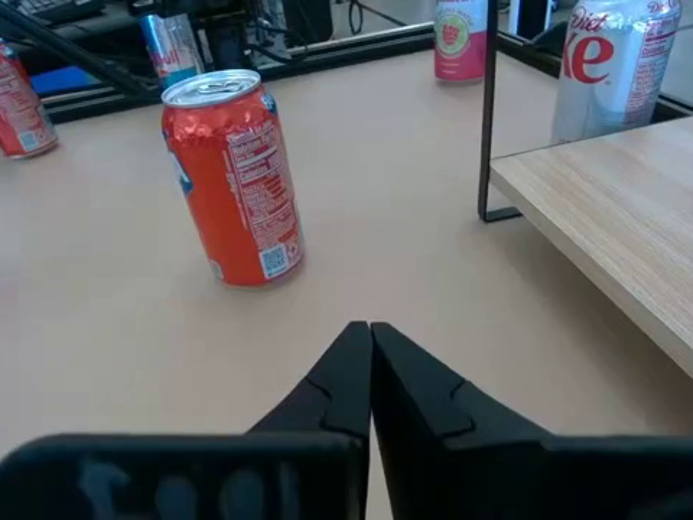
**Question:** Let me know the depth of the surface at (78,189). Report lengths in cm. Return JSON.
**Answer:** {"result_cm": 44.2}

**Question:** Let me know the depth of the surface at (140,224). Report lengths in cm. Return JSON.
**Answer:** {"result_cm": 37.9}

**Question:** Let me know the depth of the surface at (338,371). Report lengths in cm. Return JSON.
**Answer:** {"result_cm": 7.7}

**Question:** Let me know the depth of the surface at (660,113). Report lengths in cm. Return JSON.
**Answer:** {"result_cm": 43.1}

**Question:** Let me know the depth of the surface at (5,405). Report lengths in cm. Return JSON.
**Answer:** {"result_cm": 24.2}

